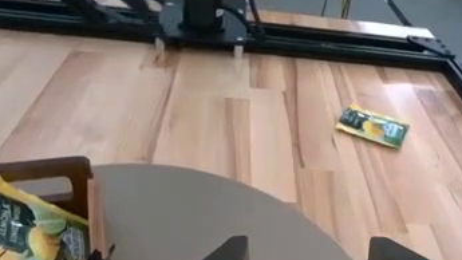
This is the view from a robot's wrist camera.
Q: Picture-wise, does getting the lone sachet to the yellow sachets require moving it down or up?
A: down
Q: Is the yellow sachets located left or right of the gripper in the camera view?
A: left
Q: With the lone sachet held still, would the gripper need to move right to line up with it?
A: yes
Q: If someone dragged the yellow sachets to the lone sachet, would that drag bring the object closer to the camera or farther from it?
A: farther
